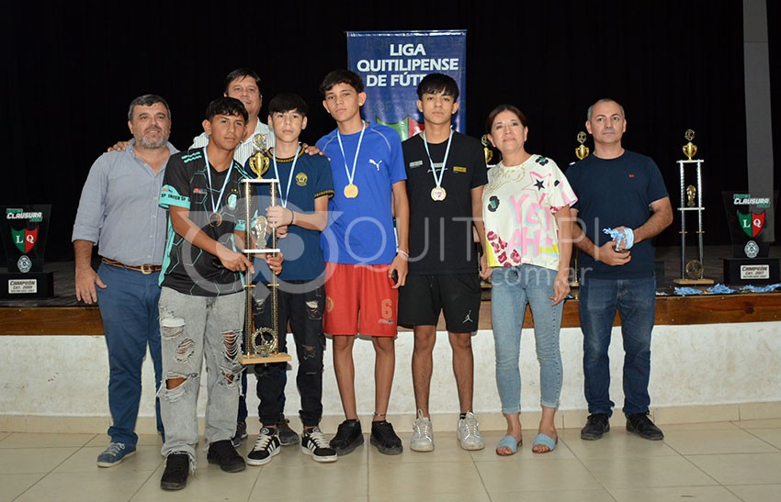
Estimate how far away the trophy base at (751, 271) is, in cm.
417.6
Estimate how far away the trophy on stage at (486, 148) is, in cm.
459.0
